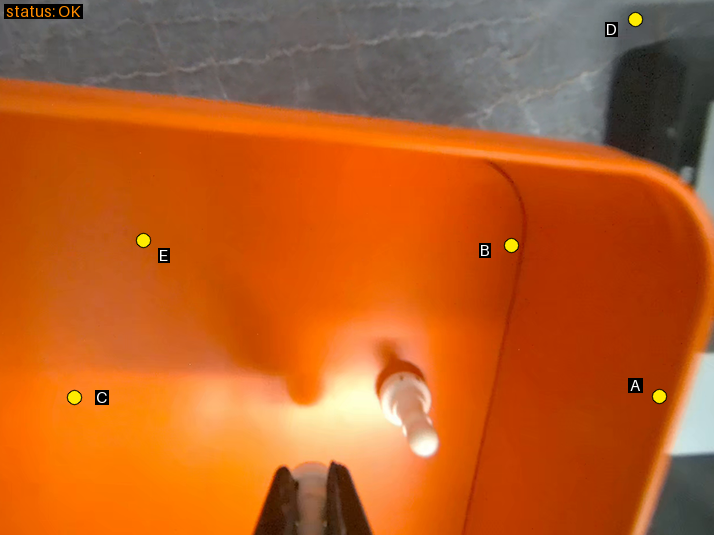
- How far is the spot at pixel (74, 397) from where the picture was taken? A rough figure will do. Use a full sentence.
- The spot at pixel (74, 397) appears at a camera distance of 112 mm.
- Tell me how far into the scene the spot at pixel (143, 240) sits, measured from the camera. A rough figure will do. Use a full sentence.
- The depth at the spot at pixel (143, 240) is 104 mm.
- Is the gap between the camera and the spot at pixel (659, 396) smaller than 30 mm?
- No.
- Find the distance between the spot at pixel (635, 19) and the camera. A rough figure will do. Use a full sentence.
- Relative to the camera, the spot at pixel (635, 19) sits at a depth of 114 mm.
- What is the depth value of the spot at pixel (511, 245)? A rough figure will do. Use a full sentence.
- The photo places the spot at pixel (511, 245) at a depth of 121 mm.
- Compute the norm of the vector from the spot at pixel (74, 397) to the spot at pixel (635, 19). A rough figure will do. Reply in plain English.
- Straight-line distance, the spot at pixel (74, 397) to the spot at pixel (635, 19): 191 mm.
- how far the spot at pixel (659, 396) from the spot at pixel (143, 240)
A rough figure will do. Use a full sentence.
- The spot at pixel (143, 240) lies at a distance from the spot at pixel (659, 396) of about 120 mm.
